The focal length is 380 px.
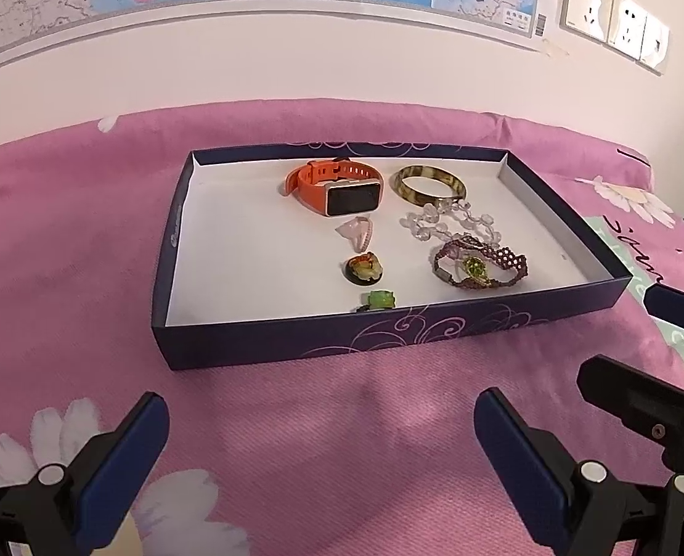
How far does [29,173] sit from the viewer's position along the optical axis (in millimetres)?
293

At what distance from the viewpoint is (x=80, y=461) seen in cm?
6.5

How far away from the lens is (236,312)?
19.5cm

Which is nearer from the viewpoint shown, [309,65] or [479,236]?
[479,236]

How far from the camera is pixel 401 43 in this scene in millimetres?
336

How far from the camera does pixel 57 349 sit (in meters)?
0.162

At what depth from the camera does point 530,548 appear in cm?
11.4

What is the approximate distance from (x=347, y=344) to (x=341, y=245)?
0.279ft

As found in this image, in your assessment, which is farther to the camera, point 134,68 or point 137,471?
point 134,68

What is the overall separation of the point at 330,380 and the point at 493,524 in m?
0.101

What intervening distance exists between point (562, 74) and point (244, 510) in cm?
54.3

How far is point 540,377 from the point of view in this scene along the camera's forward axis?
0.600 ft

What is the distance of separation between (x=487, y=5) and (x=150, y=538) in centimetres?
50.6

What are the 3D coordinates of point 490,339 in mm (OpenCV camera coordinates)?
(84, 34, 201)

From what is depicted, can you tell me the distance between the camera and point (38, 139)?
290mm

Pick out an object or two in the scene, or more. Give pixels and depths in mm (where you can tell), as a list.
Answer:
- clear bead bracelet [450, 217]
- orange smartwatch [338, 191]: 257 mm
- mottled bangle [428, 186]
- purple woven bracelet [478, 264]
- pink flowered cloth [39, 271]: 203 mm
- dark blue shallow box [378, 341]: 183 mm

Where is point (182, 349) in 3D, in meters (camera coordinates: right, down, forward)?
(-0.071, 0.032, 0.157)

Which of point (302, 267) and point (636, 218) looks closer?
point (302, 267)
